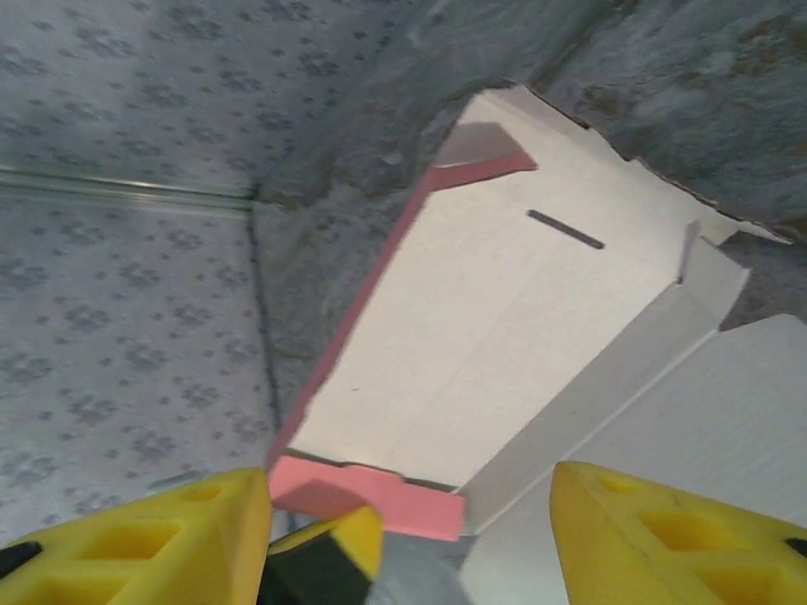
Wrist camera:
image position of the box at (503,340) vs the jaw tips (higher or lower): Higher.
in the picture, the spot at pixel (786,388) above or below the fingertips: Above.
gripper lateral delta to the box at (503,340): 47 mm right.
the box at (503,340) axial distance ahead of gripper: 136 mm.
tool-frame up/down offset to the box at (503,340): 45 mm down.
